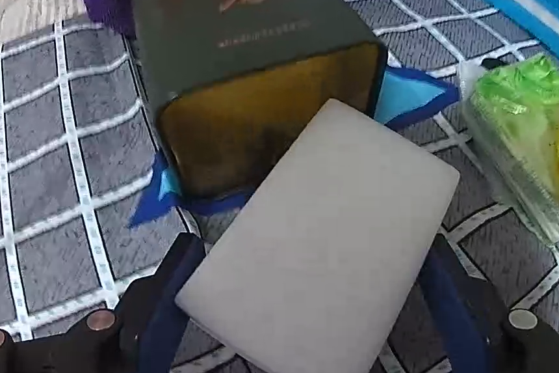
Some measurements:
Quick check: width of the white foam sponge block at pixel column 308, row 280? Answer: 4.7 centimeters, roughly.
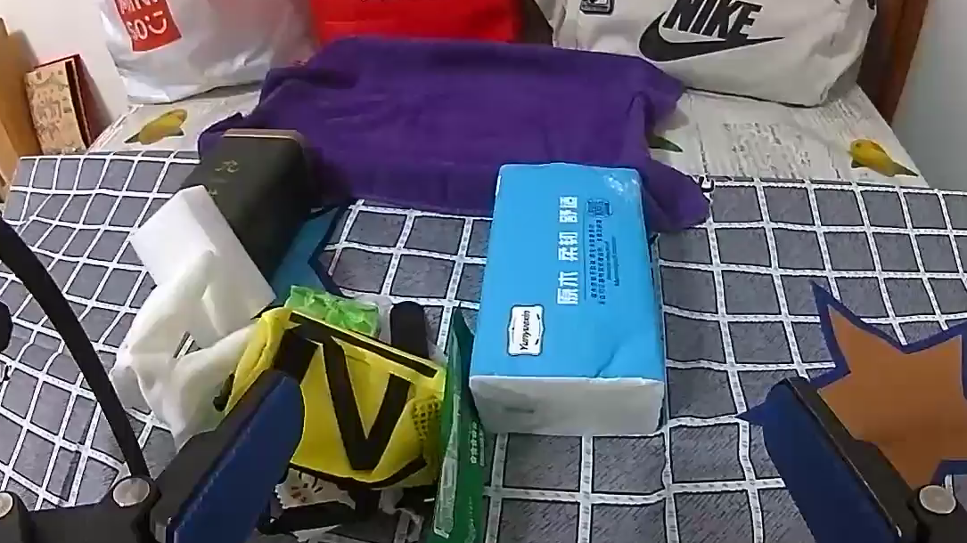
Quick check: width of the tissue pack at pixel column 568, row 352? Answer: 8.5 centimeters, roughly.
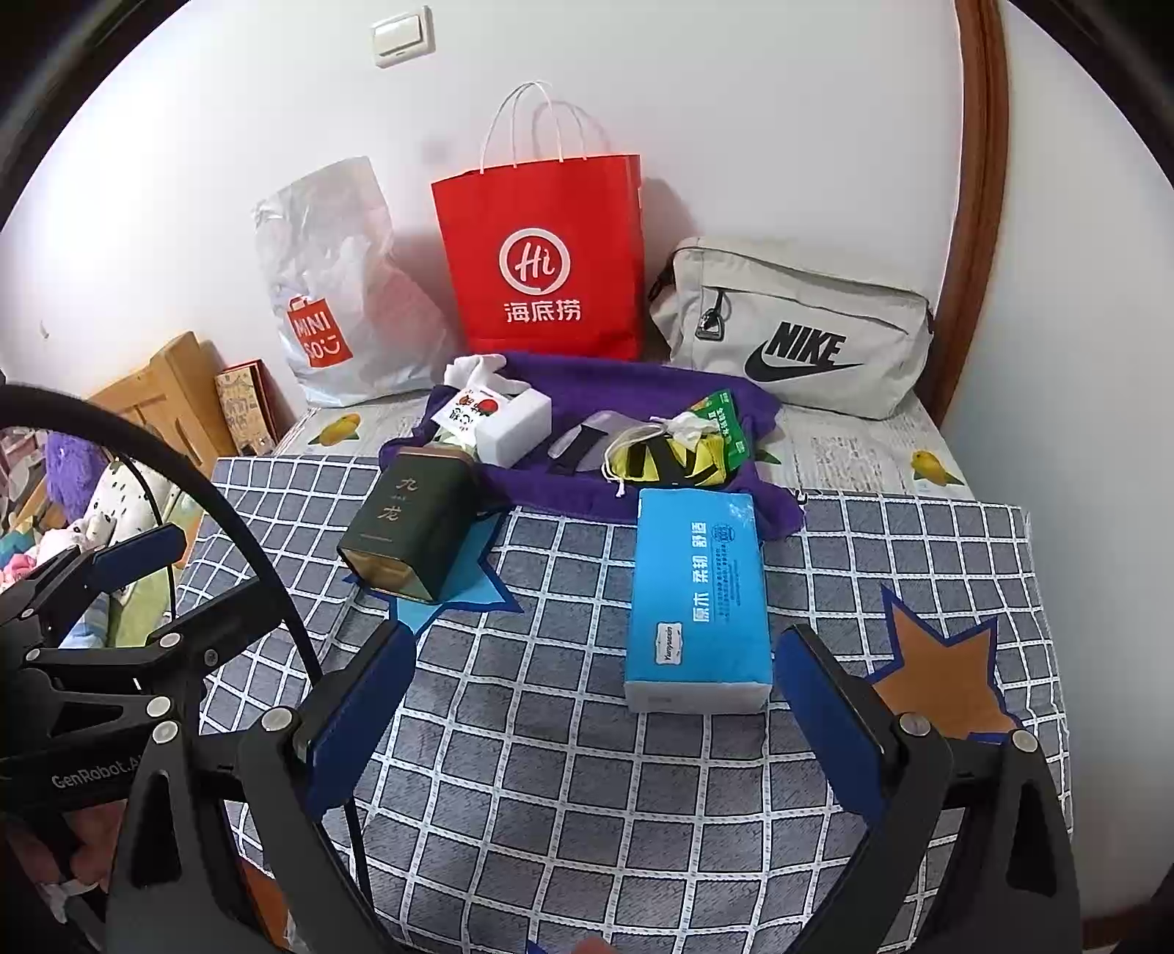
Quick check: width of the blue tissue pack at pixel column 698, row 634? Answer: 8.5 centimeters, roughly.
